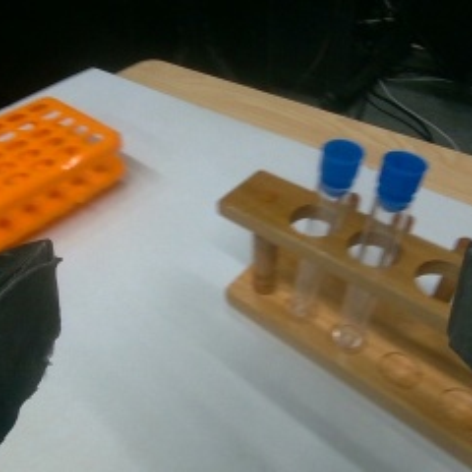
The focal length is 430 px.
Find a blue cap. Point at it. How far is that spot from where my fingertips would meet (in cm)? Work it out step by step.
Where the fingertips would meet: pixel (243, 260), depth ~ 11.2 cm
Blue cap: pixel (341, 152), depth ~ 16.7 cm
Ahead = object depth - fingertip depth = 16.7 - 11.2 = 5.5 cm
Right of the fingertips ~ 4.3 cm
Down from the fingertips ~ -3.9 cm
Distance = sqrt(ahead**2 + right**2 + down**2) = sqrt(5.5**2 + 4.3**2 + (-3.9)**2) = 8.0 cm
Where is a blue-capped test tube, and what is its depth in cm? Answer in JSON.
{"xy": [374, 250], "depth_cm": 18.1}
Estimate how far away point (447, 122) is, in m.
1.557
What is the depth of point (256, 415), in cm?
22.0
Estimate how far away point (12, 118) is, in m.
0.387
